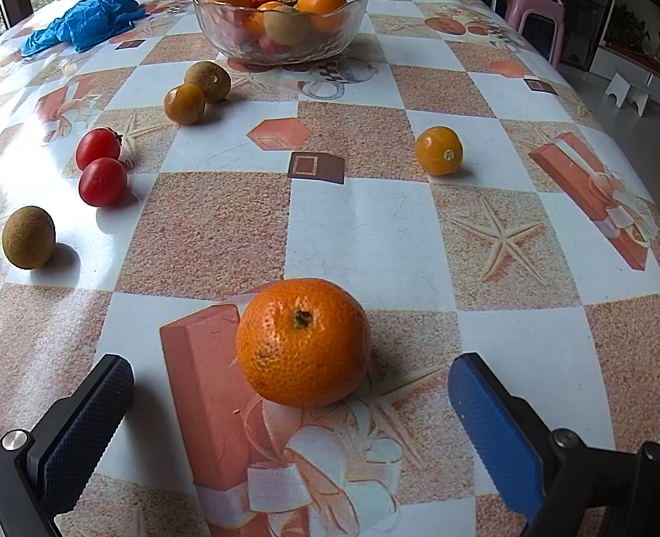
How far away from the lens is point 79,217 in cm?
14.4

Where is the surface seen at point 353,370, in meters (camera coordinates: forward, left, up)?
(0.095, -0.006, -0.026)

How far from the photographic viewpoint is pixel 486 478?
3.87 inches

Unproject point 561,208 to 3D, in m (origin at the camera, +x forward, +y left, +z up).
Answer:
(0.166, -0.120, 0.029)

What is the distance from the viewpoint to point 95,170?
0.135 m

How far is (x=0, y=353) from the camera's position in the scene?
10.3 centimetres

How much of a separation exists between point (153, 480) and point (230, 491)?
2.4cm

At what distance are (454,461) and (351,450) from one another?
0.033 metres

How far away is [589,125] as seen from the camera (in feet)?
0.697

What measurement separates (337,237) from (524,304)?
80 mm

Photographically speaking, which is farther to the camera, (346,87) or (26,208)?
(346,87)

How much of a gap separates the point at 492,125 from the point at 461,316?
0.138 meters

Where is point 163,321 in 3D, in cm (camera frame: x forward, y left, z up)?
(12.0, 5.7, -1.9)

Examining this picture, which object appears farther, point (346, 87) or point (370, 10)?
point (370, 10)

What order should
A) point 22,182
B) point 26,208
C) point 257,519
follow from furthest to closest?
point 22,182 > point 26,208 > point 257,519

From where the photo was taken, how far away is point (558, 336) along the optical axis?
127 millimetres

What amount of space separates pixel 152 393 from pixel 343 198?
0.108 metres

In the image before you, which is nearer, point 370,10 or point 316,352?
point 316,352

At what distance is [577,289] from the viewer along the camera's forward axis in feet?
0.458

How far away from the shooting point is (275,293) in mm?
99

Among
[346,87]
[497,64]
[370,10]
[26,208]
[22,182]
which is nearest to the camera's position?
[26,208]

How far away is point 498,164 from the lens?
0.182m

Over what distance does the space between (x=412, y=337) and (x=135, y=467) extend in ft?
0.326
